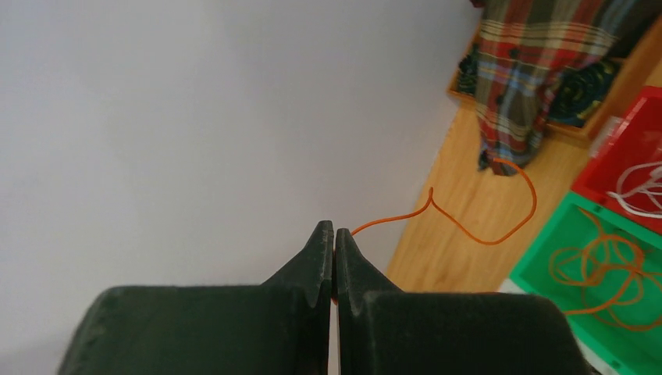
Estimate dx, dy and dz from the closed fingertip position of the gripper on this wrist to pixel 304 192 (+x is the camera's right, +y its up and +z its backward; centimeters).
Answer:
(-5.5, 1.6, -42.0)

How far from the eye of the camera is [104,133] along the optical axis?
42.6 centimetres

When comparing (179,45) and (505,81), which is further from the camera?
(505,81)

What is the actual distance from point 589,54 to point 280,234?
1.564ft

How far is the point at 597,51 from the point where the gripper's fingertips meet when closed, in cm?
35.9

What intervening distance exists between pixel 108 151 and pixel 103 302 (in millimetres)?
489

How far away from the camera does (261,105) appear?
1.611 feet

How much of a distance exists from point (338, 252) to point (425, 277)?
0.544 meters

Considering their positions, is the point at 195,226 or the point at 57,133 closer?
the point at 57,133

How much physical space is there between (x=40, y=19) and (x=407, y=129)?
51.7cm

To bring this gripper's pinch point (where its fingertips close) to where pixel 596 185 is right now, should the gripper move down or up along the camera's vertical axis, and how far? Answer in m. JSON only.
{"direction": "up", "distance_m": 0.024}

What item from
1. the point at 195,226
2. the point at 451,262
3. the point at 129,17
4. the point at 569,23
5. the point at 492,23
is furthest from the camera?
the point at 451,262

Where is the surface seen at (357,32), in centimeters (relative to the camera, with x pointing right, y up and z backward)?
(3.2, 24.1, -51.0)

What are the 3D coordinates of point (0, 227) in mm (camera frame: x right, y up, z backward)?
(-420, -46, -416)

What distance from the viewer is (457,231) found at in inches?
22.66

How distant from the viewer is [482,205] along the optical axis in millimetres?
545

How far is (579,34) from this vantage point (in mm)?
335

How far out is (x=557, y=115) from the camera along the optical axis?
406 mm

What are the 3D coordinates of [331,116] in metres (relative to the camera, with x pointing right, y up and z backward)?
(-0.009, 0.119, -0.541)

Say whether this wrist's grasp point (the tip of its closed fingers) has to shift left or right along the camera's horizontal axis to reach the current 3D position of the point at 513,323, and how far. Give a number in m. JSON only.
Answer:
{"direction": "right", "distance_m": 0.018}

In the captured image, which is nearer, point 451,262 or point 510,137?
point 510,137

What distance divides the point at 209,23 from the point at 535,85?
40.3 cm

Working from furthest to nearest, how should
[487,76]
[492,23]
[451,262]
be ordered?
[451,262], [487,76], [492,23]

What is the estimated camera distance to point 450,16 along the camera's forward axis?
22.13 inches

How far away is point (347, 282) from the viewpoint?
8.4 centimetres

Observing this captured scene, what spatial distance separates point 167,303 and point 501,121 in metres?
0.506

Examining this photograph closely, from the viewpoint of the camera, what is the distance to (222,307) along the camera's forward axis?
33mm
